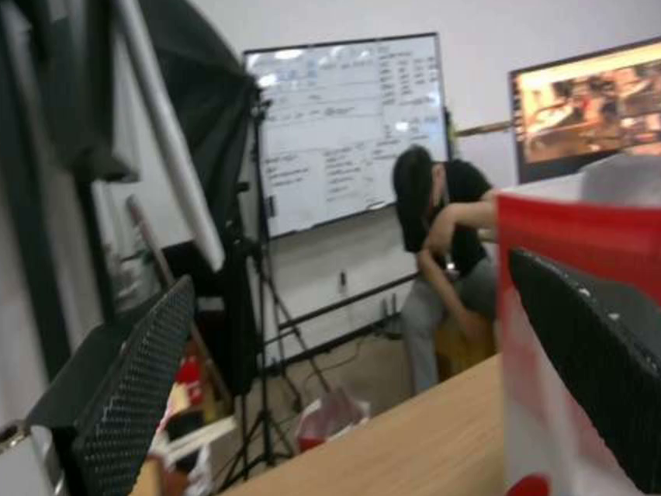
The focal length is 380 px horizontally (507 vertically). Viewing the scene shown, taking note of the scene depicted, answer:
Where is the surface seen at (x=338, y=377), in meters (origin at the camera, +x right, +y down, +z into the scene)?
(0.052, 0.655, 2.558)

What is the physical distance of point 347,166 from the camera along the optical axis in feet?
8.614

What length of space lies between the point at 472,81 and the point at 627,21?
78.93 inches

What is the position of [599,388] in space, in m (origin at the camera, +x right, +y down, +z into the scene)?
(0.059, 0.023, 0.085)

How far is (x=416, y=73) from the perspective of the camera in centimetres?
281.9

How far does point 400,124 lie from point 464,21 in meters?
0.992

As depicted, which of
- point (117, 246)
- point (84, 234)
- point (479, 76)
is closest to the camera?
point (84, 234)

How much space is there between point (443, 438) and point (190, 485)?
66.1 cm

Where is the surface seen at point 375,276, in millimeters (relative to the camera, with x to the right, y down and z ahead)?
(352, 172, 3032)

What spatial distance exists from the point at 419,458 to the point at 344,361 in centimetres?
222.5

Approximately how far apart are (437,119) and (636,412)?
3.047 metres

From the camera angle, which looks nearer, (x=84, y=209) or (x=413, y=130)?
(x=84, y=209)

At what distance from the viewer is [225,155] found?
44.09 inches

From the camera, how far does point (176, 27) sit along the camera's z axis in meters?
1.004

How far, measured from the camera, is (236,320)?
2.195 m

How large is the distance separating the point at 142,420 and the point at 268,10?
2765 mm

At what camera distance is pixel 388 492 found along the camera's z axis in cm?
51.6

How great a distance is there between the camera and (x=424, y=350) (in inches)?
73.75

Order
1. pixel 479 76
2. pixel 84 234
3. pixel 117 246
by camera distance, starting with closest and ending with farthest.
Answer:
pixel 84 234 < pixel 117 246 < pixel 479 76

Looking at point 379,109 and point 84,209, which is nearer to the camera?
point 84,209

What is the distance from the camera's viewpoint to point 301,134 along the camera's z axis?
2.476m

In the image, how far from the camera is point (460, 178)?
185.6 cm

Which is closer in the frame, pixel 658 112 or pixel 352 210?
pixel 658 112
